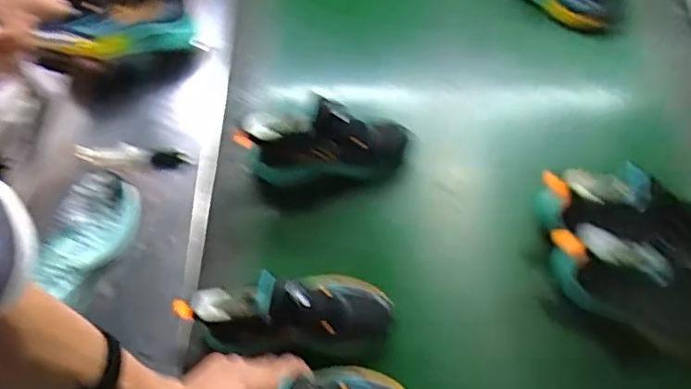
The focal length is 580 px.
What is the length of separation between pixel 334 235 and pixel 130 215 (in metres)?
0.281

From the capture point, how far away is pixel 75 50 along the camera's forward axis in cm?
83.6

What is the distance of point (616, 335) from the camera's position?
2.383 feet

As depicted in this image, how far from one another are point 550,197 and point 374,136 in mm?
246

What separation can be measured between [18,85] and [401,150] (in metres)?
0.633

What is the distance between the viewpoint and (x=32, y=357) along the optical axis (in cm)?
41.8

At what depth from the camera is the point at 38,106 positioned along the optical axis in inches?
37.10

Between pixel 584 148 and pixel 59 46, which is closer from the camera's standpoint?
pixel 59 46

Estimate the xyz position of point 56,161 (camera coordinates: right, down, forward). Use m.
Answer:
(-0.474, -0.054, 0.945)

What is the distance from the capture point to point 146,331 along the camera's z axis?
698mm

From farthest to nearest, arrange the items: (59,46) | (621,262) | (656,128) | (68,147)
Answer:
(656,128) > (68,147) > (59,46) > (621,262)

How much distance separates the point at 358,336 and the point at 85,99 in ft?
2.256

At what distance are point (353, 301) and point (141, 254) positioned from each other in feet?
0.954

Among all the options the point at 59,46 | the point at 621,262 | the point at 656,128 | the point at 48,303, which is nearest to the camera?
the point at 48,303

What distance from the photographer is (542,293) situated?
0.733 metres

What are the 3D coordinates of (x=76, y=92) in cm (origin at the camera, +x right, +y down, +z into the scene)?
(-48.8, -18.6, 104.5)

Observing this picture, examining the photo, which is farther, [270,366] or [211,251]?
[211,251]

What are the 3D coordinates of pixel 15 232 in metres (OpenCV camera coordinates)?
(-0.199, 0.023, 0.348)

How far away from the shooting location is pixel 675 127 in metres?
1.040

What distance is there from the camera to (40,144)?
3.077 ft

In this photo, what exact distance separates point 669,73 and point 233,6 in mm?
771

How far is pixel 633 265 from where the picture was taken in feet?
2.165
